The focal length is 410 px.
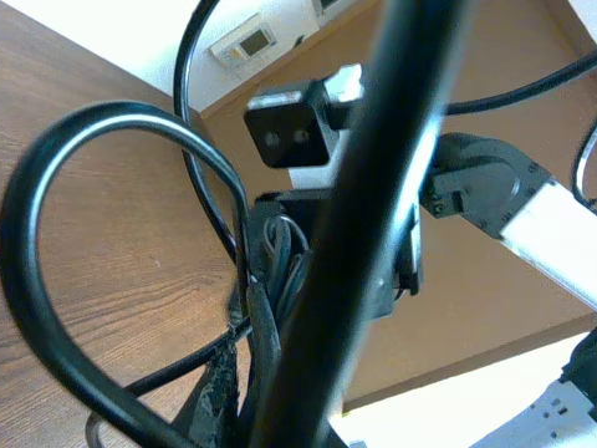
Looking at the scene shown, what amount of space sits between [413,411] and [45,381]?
87.6 centimetres

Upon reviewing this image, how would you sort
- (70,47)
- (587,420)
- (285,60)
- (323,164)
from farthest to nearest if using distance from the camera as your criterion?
(285,60) > (70,47) > (587,420) > (323,164)

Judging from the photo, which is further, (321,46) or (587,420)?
(321,46)

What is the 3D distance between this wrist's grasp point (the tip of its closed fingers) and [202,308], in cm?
47.1

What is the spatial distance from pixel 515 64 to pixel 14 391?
3.323 ft

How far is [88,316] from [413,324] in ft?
2.513

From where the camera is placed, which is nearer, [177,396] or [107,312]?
[107,312]

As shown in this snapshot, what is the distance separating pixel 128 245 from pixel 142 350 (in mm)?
128

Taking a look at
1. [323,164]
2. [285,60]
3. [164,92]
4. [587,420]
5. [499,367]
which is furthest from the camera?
[285,60]

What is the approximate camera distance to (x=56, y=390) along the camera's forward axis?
280 mm

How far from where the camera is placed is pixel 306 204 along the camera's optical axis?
0.238 metres

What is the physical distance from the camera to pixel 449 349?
3.065ft

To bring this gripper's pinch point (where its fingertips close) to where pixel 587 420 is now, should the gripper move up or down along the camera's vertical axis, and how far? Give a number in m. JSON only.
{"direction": "down", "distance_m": 0.131}

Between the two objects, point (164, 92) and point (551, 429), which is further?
point (164, 92)

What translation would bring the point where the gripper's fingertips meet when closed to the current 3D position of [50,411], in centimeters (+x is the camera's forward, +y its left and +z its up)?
(17.3, 16.5, -9.8)

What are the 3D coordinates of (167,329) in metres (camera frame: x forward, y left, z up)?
(0.445, 0.149, -0.119)

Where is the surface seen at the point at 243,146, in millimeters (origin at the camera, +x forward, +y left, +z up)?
(1024, 143, 198)

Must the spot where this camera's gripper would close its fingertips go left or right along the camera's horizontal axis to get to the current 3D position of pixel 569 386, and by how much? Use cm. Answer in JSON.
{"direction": "right", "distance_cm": 25.8}

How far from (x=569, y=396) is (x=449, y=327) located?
0.560 m

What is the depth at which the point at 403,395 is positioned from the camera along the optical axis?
37.66 inches

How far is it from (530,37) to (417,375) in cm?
76.7

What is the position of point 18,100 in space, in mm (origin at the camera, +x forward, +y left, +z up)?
(398, 296, 131)

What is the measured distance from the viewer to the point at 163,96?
83.7cm

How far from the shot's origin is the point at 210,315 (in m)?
0.555

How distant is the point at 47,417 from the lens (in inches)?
10.41

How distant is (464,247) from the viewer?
3.024ft

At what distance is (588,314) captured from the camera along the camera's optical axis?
880 millimetres
